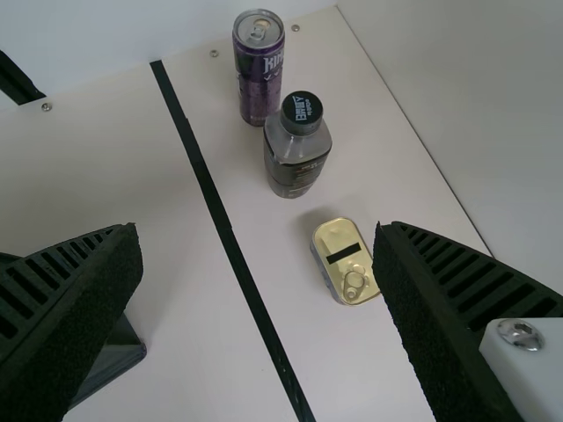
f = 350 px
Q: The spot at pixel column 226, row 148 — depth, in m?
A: 0.487 meters
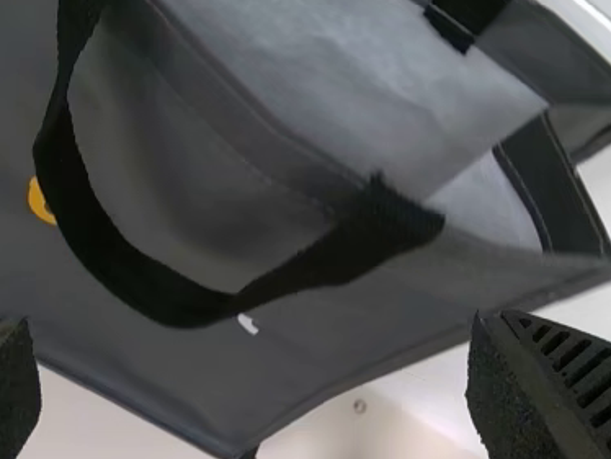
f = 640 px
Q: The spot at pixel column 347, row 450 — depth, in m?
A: 0.583 meters
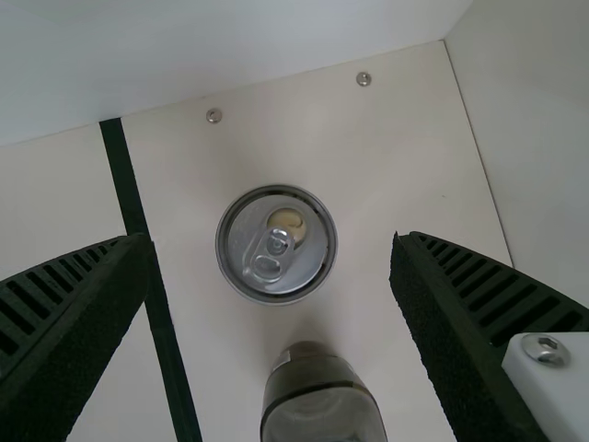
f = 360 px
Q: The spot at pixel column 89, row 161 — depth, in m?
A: 0.310 meters
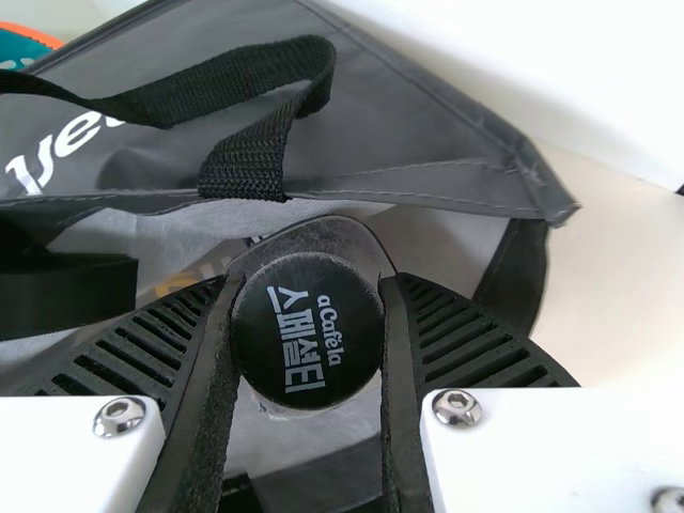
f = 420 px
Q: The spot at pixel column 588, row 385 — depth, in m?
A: 0.292 meters
